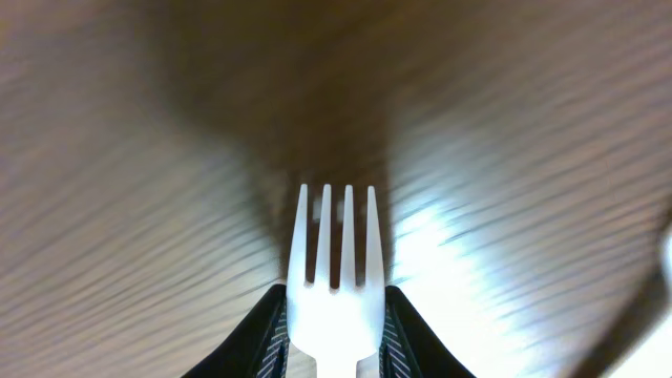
Q1. Measure the straight-line distance from the point at [153, 307] to the point at [353, 289]. Answer in cm. Number only.
A1. 7.2

Q2. Taking 4.6 centimeters as the threshold, is the point at [203, 93] beyond it from the camera?
A2. Yes

Q3. Camera distance of the point at [581, 132], in cm? Number only.
A3. 7.5

Q4. Work out how far the point at [203, 93] is from the point at [232, 267]. Answer in cm. Number only.
A4. 5.1

Q5. Depth-wise, which is further back, the point at [153, 307] or the point at [311, 113]?
A5. point at [153, 307]

Q6. Based on this photo, what's the distance between the point at [311, 113] and the point at [194, 196], in cm? Number only.
A6. 3.9

